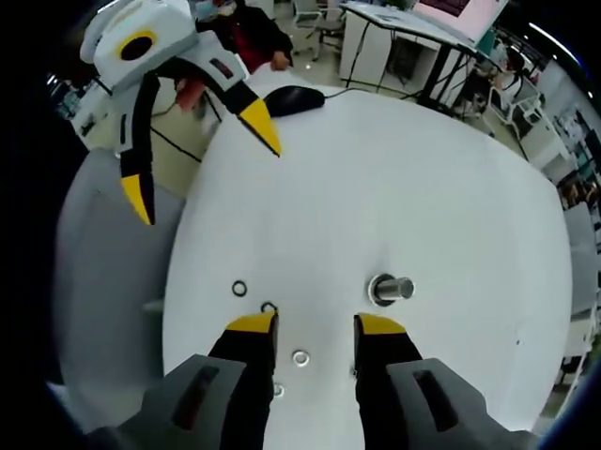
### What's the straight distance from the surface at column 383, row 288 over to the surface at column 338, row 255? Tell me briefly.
6.5 cm

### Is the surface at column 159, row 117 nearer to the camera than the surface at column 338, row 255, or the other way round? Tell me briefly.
I'd say the surface at column 338, row 255.

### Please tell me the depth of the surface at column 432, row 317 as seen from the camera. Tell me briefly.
Close to 19.2 cm.

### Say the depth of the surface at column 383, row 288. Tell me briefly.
Approximately 17.4 cm.

